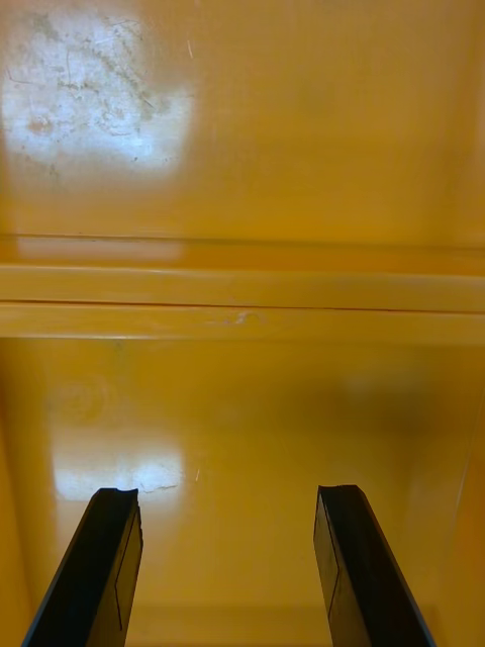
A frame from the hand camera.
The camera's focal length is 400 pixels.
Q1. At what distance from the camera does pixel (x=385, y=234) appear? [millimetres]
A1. 217 millimeters

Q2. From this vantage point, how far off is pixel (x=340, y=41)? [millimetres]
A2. 192 millimeters

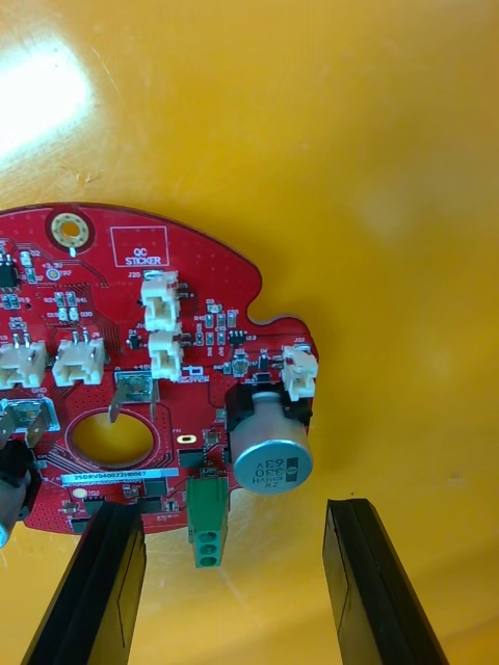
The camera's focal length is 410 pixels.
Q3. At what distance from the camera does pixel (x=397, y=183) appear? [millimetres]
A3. 86 millimeters

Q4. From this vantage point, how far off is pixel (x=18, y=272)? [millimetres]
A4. 71 millimeters

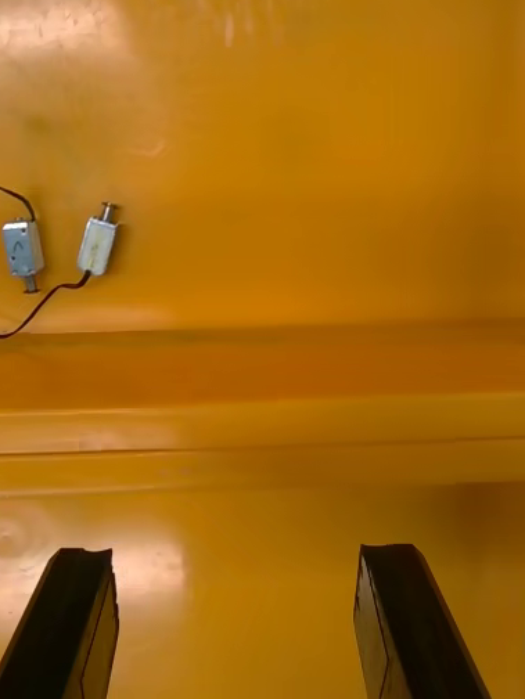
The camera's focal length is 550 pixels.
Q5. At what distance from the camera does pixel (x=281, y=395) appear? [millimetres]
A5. 172 millimeters

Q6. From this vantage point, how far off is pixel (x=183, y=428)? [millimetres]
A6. 169 millimeters

